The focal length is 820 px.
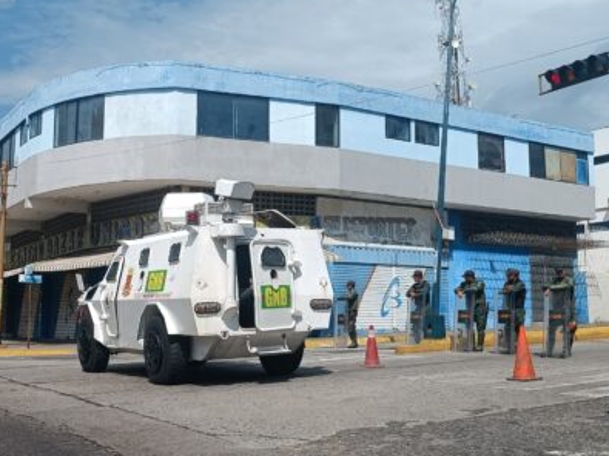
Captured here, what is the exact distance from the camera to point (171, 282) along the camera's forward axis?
11.6m

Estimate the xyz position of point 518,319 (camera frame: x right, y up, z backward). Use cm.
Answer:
(407, -174, -1550)

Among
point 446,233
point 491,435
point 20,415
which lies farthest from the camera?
point 446,233

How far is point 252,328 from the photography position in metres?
11.4

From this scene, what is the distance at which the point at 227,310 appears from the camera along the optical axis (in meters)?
11.1

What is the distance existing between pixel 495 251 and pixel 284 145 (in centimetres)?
1200

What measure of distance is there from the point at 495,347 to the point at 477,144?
17.9 metres

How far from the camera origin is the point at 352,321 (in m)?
21.0

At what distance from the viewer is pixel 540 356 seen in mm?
14710

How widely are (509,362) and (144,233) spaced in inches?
678

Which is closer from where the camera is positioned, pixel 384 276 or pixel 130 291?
pixel 130 291

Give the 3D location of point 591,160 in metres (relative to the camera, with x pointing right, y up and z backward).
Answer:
(13.38, 3.13, -37.97)

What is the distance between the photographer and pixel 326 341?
24.9 m

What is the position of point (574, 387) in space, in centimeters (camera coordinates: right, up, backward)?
(322, -191, -973)

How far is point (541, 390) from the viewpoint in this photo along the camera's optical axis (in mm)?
9522

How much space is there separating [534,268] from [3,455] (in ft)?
106

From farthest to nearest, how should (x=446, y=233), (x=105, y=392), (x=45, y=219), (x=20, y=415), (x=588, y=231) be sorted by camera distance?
1. (x=588, y=231)
2. (x=45, y=219)
3. (x=446, y=233)
4. (x=105, y=392)
5. (x=20, y=415)

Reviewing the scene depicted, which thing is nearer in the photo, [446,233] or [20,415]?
[20,415]

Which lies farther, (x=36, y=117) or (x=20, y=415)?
(x=36, y=117)

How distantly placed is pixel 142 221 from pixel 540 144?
1787 cm

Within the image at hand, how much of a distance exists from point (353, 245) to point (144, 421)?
22036mm

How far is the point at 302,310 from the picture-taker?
11.8 m

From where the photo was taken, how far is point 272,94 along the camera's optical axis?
92.2 ft
